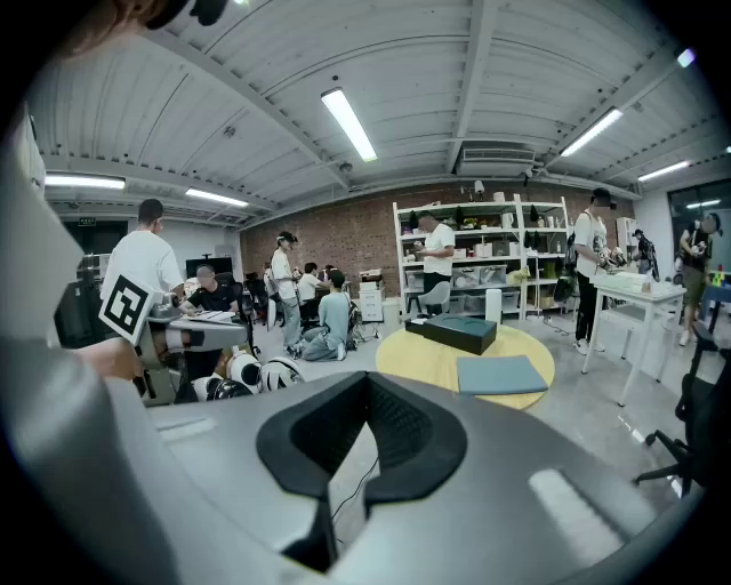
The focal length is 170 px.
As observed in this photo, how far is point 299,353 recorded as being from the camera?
6.640 feet

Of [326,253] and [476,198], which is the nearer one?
[476,198]

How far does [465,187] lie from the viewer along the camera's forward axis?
280.4 centimetres

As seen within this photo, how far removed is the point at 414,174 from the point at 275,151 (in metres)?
2.57

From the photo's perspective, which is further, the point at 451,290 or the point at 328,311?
the point at 451,290

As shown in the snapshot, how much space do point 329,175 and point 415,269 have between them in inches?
96.88

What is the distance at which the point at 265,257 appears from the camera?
427.8 cm

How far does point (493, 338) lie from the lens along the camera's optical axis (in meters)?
0.54

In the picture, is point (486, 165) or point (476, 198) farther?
point (476, 198)

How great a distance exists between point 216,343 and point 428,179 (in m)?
3.68

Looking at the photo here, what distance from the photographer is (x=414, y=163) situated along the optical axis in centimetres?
282.3

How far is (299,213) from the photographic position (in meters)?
3.83

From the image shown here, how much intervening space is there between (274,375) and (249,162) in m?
3.11

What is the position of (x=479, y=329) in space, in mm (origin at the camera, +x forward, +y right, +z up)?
(512, 371, -140)

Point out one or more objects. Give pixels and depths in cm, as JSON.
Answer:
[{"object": "box", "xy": [463, 333], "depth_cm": 52.3}]

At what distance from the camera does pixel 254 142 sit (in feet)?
5.58

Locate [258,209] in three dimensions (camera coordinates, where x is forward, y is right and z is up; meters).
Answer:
(4.007, -2.976, 2.130)

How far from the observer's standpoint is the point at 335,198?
3403mm
